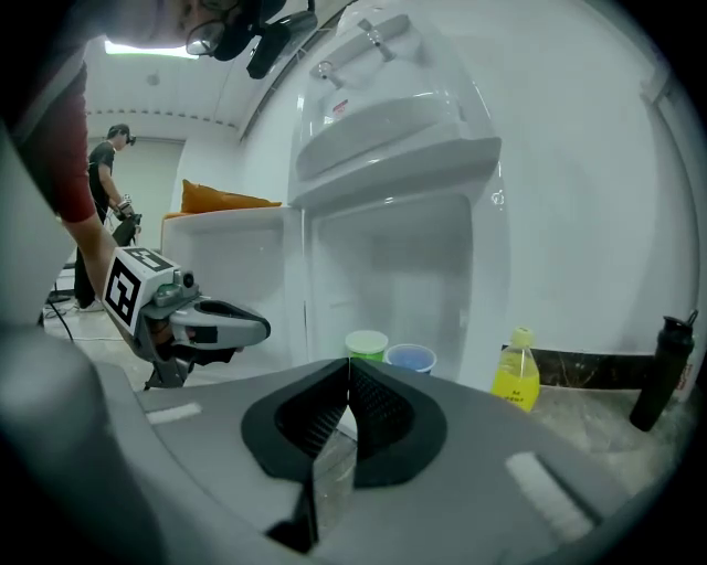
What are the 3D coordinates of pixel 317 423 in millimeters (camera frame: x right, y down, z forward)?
(-17, 78, 73)

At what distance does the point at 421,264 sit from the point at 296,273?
0.816 feet

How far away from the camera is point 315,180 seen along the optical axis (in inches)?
8.65

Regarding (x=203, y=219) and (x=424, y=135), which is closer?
(x=424, y=135)

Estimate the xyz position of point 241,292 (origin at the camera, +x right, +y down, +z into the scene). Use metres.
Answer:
(-0.225, 0.030, 0.315)

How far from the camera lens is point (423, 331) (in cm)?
33.3

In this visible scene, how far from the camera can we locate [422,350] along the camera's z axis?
0.255 metres

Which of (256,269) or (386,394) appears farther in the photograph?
(256,269)

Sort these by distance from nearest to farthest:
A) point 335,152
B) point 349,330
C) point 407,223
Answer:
point 335,152
point 407,223
point 349,330

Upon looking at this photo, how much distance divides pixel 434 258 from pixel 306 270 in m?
0.250

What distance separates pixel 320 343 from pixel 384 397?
25.6cm

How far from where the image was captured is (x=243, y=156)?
2.206 m

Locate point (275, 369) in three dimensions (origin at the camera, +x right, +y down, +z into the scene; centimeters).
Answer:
(-16.2, 20.0, 32.7)

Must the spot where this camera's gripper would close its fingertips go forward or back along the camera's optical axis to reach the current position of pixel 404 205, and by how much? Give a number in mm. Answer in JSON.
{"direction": "forward", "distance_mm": 95}

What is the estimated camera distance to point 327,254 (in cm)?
31.6

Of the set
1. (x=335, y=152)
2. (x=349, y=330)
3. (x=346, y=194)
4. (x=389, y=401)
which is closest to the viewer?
(x=389, y=401)

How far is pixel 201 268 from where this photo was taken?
0.293 m

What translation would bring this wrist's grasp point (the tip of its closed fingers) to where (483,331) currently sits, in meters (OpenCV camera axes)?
(0.145, 0.001, 0.034)

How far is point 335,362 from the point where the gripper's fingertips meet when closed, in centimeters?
0.7

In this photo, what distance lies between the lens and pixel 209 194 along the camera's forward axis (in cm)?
65.1

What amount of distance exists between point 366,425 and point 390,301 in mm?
312

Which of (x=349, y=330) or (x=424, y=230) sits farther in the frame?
(x=349, y=330)

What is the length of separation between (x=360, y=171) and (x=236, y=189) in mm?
3137

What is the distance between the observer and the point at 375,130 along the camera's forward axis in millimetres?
141

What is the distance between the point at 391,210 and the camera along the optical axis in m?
0.224

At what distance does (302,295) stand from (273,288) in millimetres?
76

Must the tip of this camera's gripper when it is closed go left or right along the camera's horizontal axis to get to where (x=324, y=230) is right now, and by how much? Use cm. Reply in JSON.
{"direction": "left", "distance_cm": 3.8}
